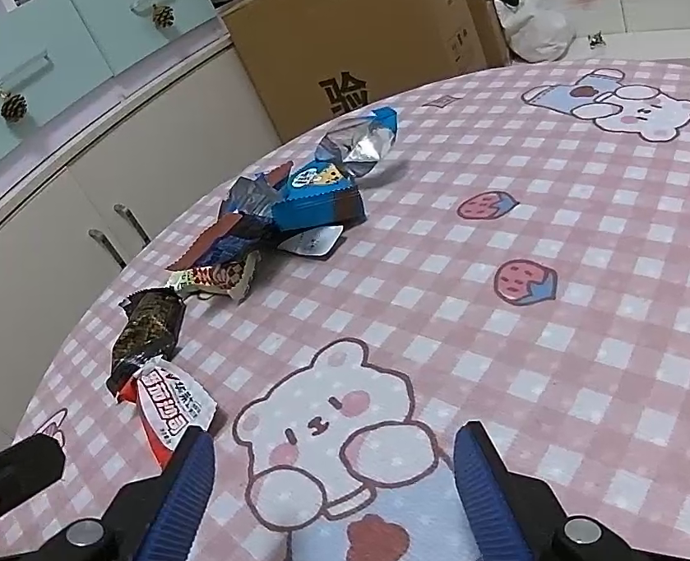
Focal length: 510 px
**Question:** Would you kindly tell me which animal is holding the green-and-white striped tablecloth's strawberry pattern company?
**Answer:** The tablecloth is actually pink and white with a checked pattern, and the cartoon animal on it looks like a bear.

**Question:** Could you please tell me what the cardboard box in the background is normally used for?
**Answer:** Packing, storing or shipping things

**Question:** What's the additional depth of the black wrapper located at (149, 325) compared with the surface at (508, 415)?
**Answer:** 4.4 inches behind.

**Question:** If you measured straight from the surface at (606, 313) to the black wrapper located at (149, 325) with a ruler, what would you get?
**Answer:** Roughly 9.2 inches.

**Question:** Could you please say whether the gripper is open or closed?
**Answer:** The gripper is open, with a wide gap between its fingers.

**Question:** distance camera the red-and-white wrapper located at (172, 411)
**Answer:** 8.5 inches from the camera.

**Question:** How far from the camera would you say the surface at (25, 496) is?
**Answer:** It's 5.3 inches away.

